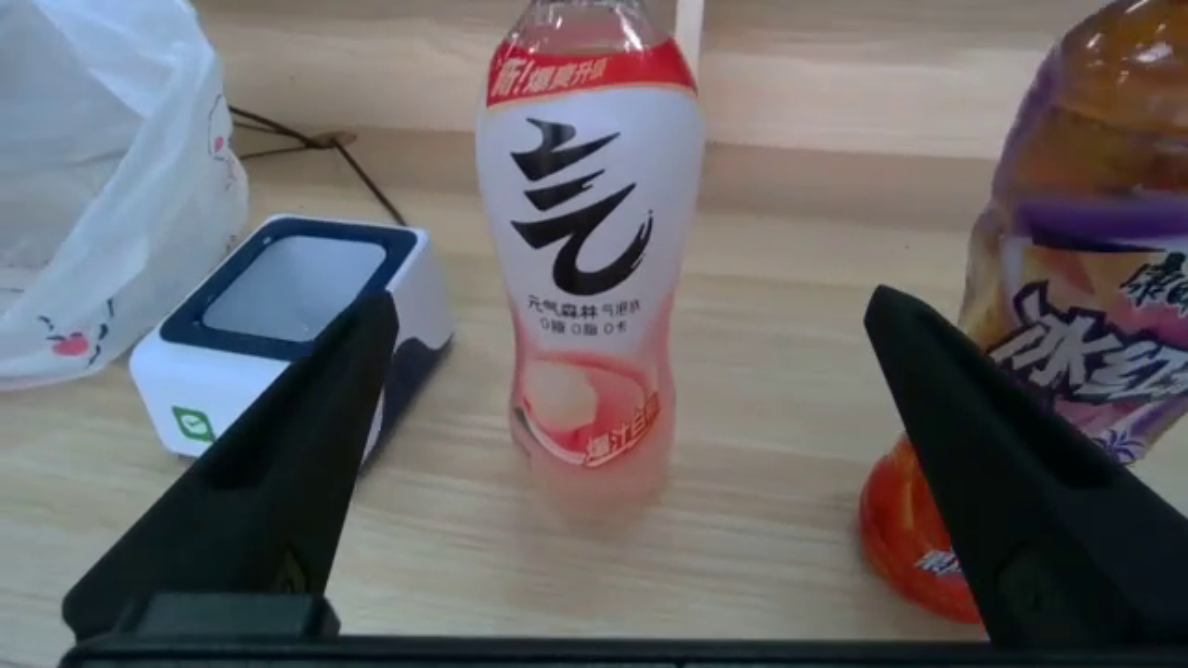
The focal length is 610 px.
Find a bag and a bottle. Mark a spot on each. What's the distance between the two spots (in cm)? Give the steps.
Bag: pixel (121, 173), depth ≈ 30.9 cm
Bottle: pixel (591, 132), depth ≈ 14.5 cm
Gap in the image plane ≈ 24.0 cm
Depth gap = 30.9 − 14.5 = 16.4 cm
Straight-line distance = √(gap in the image plane² + depth gap²) = √(24.0² + 16.4²) = 29.1 cm
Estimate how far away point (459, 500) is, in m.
0.259
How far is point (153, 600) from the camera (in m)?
0.062
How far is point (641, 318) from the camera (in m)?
0.187
